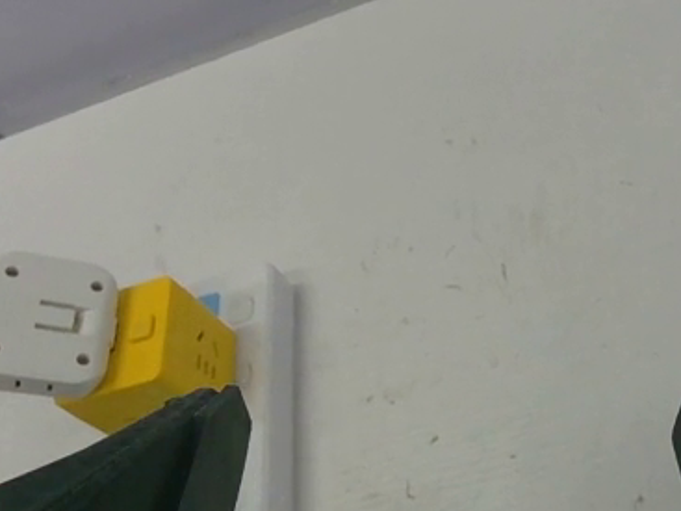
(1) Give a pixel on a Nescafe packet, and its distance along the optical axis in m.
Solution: There isn't a Nescafe packet in this view.
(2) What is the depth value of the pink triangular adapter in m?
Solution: This image doesn't seem to have a pink triangular adapter in it.
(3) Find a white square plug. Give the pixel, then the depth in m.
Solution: column 45, row 324, 0.380 m
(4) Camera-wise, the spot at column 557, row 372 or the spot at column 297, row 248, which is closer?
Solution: In the depth comparison of the spot at column 557, row 372 and the spot at column 297, row 248, the closer one is the spot at column 557, row 372.
